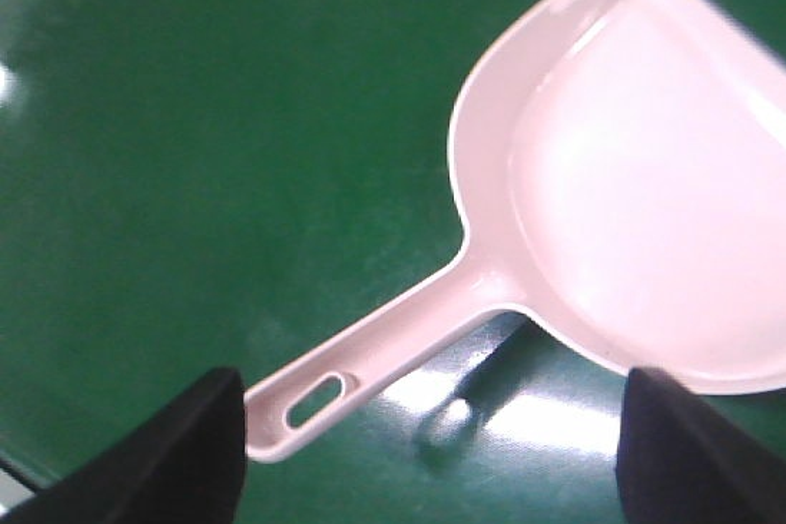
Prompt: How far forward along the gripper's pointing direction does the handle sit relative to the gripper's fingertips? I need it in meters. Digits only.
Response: 0.156

